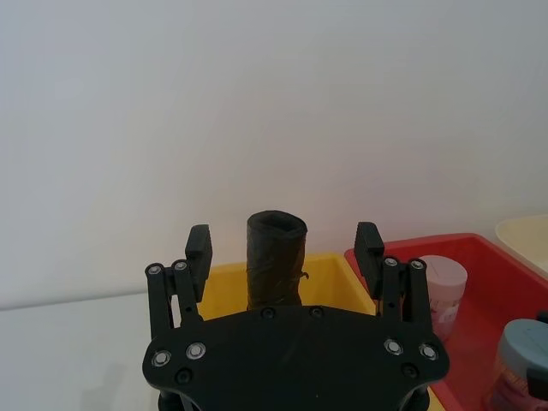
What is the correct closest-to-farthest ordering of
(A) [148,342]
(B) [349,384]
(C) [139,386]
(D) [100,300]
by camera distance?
(B) [349,384] < (C) [139,386] < (A) [148,342] < (D) [100,300]

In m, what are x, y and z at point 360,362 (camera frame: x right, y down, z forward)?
(0.026, 0.046, 0.100)

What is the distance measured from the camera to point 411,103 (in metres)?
0.411

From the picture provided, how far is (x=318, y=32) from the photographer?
361mm

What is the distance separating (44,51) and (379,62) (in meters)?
0.350

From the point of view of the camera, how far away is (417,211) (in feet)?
1.566

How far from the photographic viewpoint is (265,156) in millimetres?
400

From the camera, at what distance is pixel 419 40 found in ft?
1.258

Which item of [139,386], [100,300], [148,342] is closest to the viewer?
[139,386]

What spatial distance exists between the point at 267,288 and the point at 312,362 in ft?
0.585

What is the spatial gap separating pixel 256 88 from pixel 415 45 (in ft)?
0.628

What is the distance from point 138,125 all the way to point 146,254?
170mm

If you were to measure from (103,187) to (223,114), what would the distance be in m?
0.164

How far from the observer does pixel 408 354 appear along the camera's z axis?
0.337 ft

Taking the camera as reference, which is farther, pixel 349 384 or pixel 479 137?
pixel 479 137

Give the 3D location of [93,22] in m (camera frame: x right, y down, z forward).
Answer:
(-0.174, -0.179, 0.324)

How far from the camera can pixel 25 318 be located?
0.424 metres

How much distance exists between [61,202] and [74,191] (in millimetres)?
22

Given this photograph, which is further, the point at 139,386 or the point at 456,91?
the point at 456,91

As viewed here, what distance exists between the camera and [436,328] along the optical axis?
14.02 inches

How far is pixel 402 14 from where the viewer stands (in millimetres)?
368

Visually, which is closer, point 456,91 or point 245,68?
point 245,68

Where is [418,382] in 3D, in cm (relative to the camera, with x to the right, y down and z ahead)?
(4.1, 5.0, 9.5)
